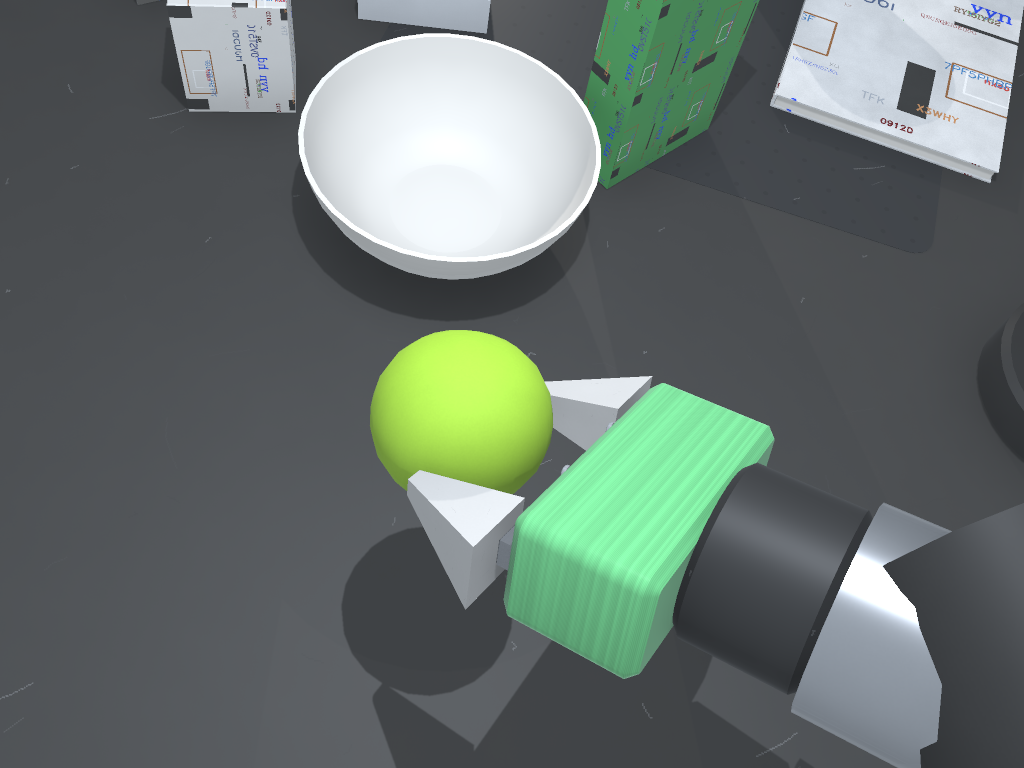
Q: Measure the straight-line distance from the point at (x=506, y=548) to the bowl near (x=449, y=154).
A: Roughly 0.392 m.
Q: How far is the bowl near (x=449, y=154) from where the picture was taken?
A: Roughly 0.668 m.
Q: What's the as-the-crow-flies distance from the box near (x=235, y=54) to the point at (x=1021, y=435)?
A: Roughly 0.527 m.
